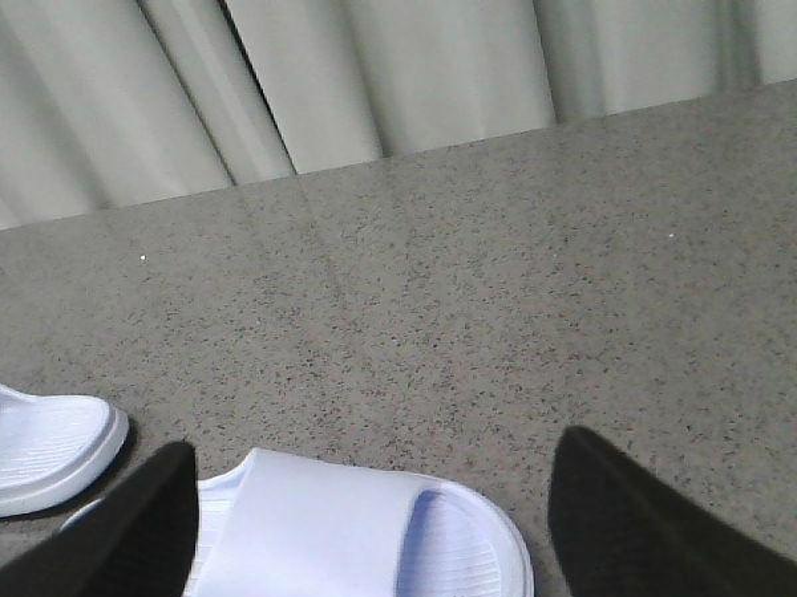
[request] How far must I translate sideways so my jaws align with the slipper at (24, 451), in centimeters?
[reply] Lining my fingers up with the slipper at (24, 451) takes a sideways move of 21.1 cm to the left.
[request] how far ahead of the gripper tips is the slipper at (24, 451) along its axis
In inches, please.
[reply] The slipper at (24, 451) lies ahead of the gripper tips, along the gripper axis, by 9.7 in.
